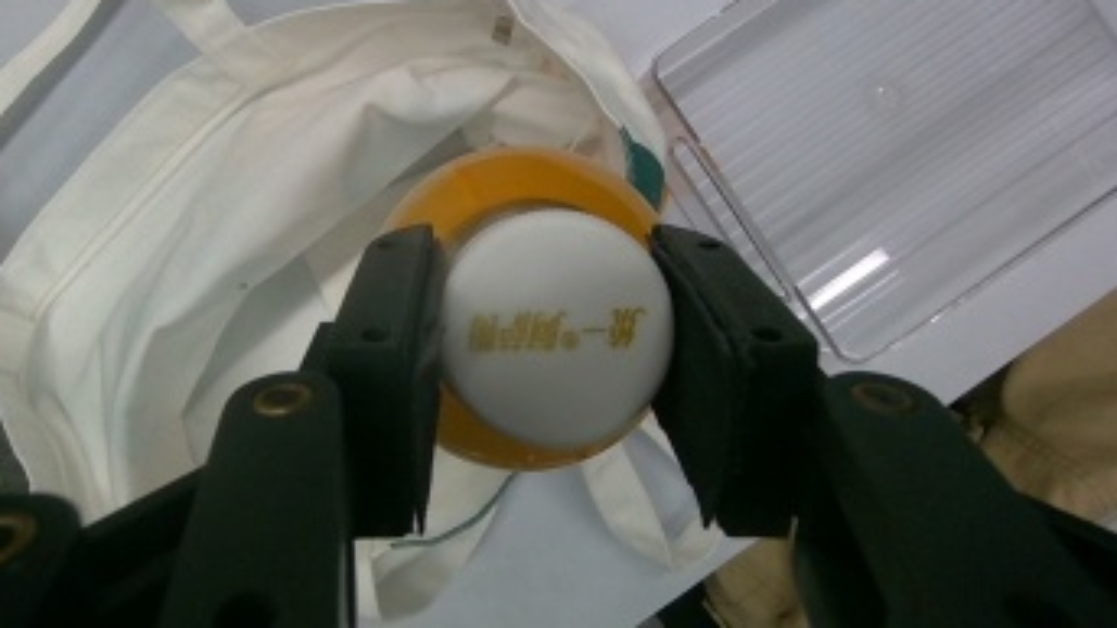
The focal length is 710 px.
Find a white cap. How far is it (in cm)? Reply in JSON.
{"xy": [558, 304], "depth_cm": 9.1}
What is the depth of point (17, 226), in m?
0.360
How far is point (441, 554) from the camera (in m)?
0.321
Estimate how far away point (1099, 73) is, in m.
0.376
